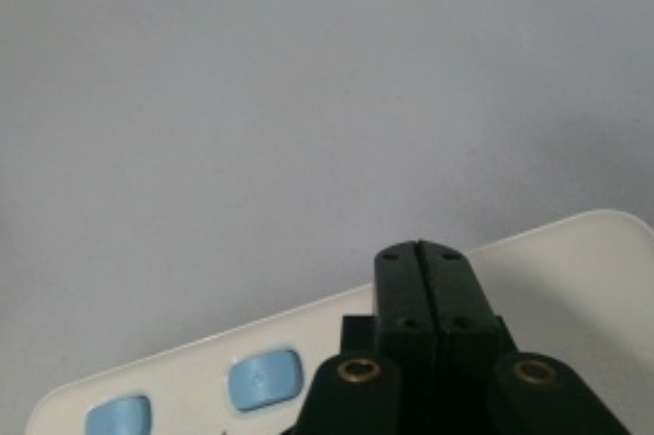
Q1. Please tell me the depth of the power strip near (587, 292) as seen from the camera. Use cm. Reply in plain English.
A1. The power strip near (587, 292) sits 10.5 cm from the camera.

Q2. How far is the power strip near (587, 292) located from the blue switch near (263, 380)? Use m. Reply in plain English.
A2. The Euclidean distance from the power strip near (587, 292) to the blue switch near (263, 380) measures 0.073 m.

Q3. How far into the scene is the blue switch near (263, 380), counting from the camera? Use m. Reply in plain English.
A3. The distance between the lens and the blue switch near (263, 380) is 0.123 m.

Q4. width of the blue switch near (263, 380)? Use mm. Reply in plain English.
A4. The blue switch near (263, 380) is roughly 11 mm across.

